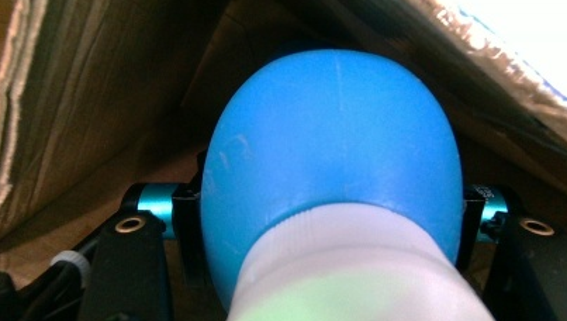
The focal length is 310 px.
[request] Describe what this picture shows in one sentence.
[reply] A black gripper with teal parts holds a rounded blue bottle-like object with a white end, with brown cardboard walls around it.
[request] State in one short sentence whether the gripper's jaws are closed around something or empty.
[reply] The jaws are closed around something.
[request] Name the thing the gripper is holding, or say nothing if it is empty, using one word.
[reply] Bottle
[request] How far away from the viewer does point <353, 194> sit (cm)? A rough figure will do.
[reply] 7 centimeters
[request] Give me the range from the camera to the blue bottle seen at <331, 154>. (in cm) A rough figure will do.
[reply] 8 centimeters
